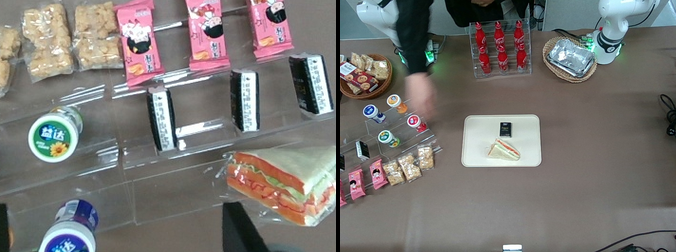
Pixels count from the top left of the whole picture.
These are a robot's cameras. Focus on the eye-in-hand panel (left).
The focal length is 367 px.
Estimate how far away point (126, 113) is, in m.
0.590
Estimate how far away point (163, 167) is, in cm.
59.9
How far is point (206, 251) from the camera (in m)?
0.608
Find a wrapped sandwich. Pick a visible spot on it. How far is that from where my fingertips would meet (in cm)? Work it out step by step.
Where the fingertips would meet: at (118, 206), depth ≈ 15.5 cm
Wrapped sandwich: at (290, 184), depth ≈ 37.7 cm
Ahead = object depth − fingertip depth = 37.7 − 15.5 = 22.2 cm
Right of the fingertips ≈ 16.4 cm
Down from the fingertips ≈ 5.4 cm
Total distance = √(ahead² + right² + down²) = √(22.2² + 16.4² + 5.4²) = 28.1 cm
